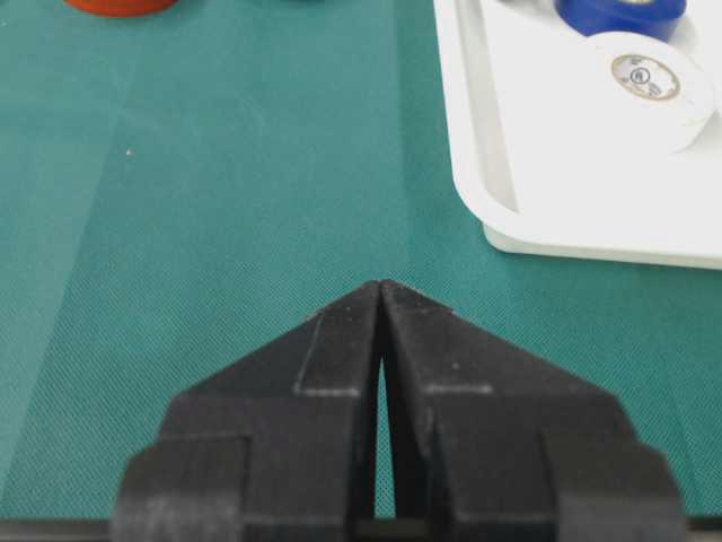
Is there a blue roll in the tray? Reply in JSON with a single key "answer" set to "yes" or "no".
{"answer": "yes"}

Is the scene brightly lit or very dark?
Brightly lit

How much is the distance from the white tape roll seen at 645,77 to pixel 706,174? Spell it out.
Fifty-nine millimetres.

Pixel 323,165 and pixel 401,51: distance? Spell it out.
One hundred millimetres.

Which one is more distant from the lens: pixel 589,430 or the white tape roll seen at 645,77?
The white tape roll seen at 645,77.

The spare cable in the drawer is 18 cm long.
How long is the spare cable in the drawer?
18 cm

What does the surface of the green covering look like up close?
It has a fine, woven-looking texture.

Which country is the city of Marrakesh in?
Morocco

